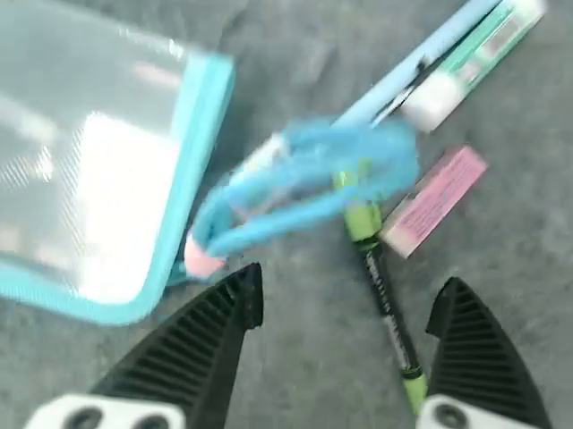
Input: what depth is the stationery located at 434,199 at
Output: About 7.3 in from the camera.
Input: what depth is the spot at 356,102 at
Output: About 7.7 in from the camera.
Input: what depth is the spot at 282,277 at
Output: About 7.5 in from the camera.
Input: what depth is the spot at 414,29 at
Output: About 7.9 in from the camera.
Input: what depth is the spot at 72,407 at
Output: About 2.9 in from the camera.
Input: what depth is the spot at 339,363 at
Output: About 7.7 in from the camera.
